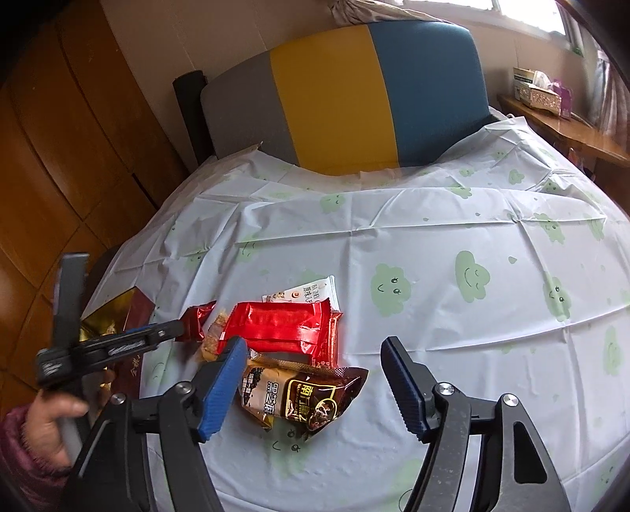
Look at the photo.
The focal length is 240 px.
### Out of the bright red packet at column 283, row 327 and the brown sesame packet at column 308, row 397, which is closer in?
The brown sesame packet

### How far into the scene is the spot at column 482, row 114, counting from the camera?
Roughly 53.3 centimeters

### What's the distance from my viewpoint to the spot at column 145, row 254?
Roughly 49.9 centimeters

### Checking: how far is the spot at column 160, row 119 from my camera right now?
Roughly 103.1 centimeters

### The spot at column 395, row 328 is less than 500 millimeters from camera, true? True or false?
True

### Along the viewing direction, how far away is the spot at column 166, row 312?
Roughly 33.9 centimeters

